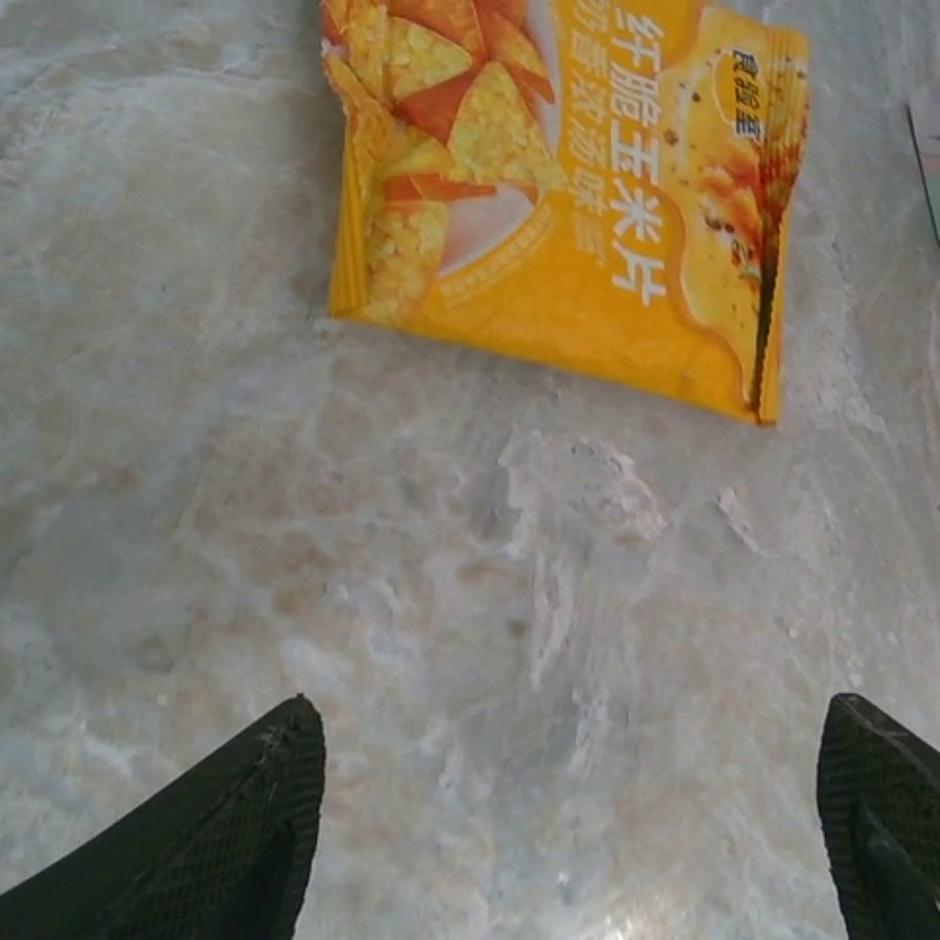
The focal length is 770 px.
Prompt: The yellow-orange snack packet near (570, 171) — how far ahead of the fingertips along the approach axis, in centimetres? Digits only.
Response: 14

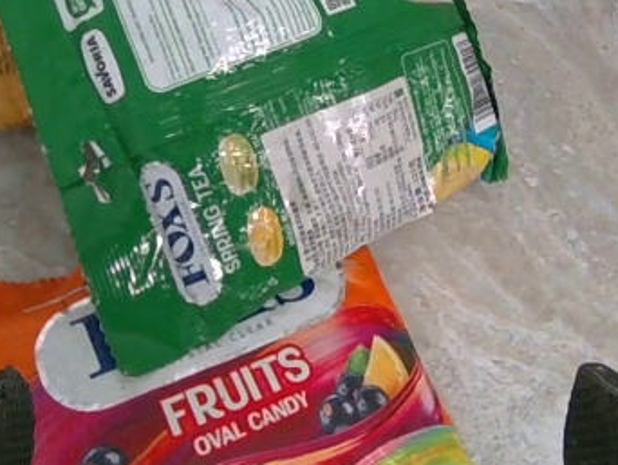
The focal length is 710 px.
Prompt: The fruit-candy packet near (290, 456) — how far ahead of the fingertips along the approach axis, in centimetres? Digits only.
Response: 7

